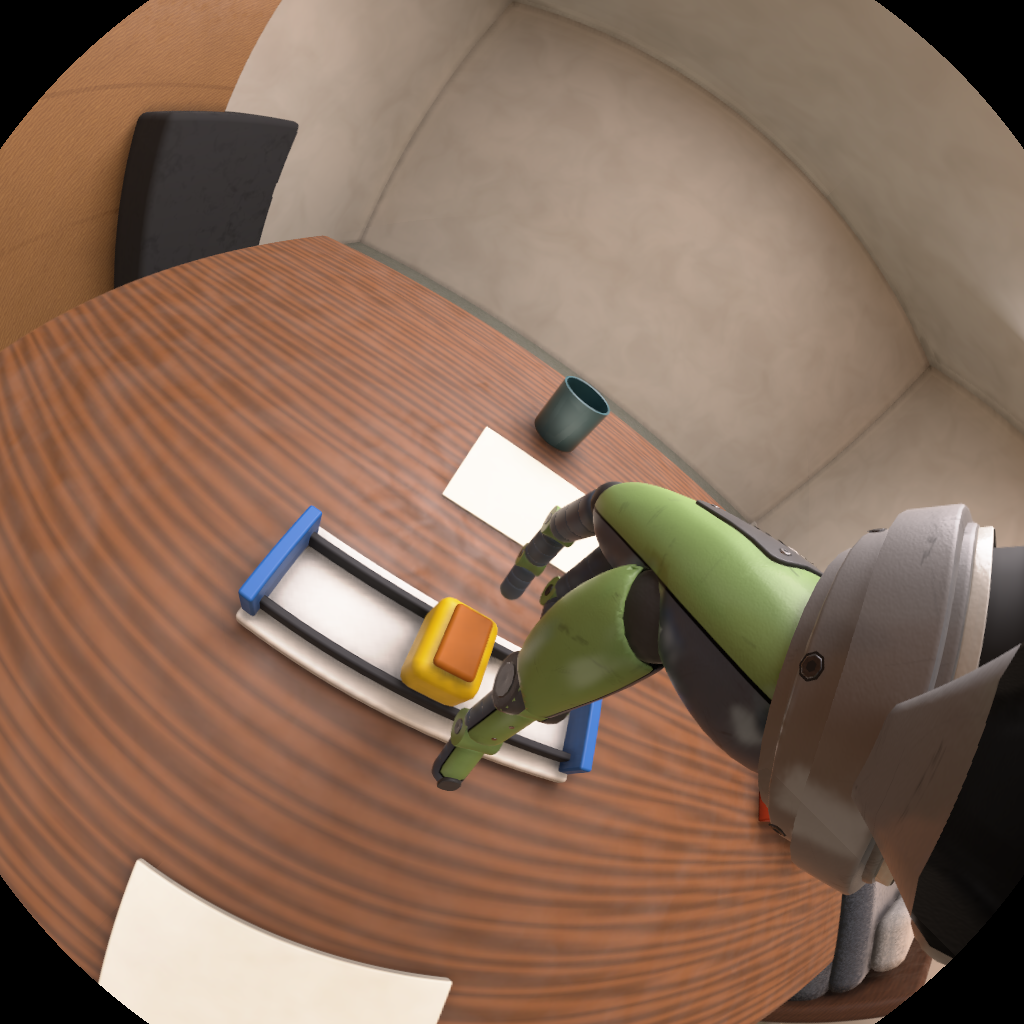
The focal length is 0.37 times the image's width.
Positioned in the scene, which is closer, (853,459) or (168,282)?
(168,282)

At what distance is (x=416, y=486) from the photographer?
0.31 meters

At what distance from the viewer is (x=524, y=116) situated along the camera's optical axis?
5.627 feet

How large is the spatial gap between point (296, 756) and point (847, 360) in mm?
3922

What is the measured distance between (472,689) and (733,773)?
1.161ft

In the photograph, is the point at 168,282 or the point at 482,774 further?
the point at 168,282

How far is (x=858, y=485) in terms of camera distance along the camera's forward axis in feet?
7.72

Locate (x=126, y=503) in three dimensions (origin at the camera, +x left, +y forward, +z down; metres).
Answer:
(0.257, 0.158, -0.006)

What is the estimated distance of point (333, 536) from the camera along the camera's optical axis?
234mm

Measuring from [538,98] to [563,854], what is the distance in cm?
359.6

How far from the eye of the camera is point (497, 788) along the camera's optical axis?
0.20 meters

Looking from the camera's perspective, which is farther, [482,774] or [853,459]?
[853,459]

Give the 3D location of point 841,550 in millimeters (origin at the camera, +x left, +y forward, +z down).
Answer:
(-2723, 2282, 318)

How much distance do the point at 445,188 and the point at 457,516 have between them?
3260 millimetres

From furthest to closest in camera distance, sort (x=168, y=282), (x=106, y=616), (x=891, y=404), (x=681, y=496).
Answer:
(x=891, y=404) > (x=168, y=282) > (x=106, y=616) > (x=681, y=496)

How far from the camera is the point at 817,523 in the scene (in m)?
2.66

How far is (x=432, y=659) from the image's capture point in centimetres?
17.8

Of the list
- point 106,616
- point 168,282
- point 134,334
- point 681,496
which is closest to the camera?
point 681,496

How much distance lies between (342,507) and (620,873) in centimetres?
35.4

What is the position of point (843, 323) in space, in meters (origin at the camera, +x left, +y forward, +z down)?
(-2.767, 2.009, -1.573)

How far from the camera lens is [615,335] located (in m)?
2.76

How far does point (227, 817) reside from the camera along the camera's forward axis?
0.350ft

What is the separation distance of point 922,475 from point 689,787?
3.45 m
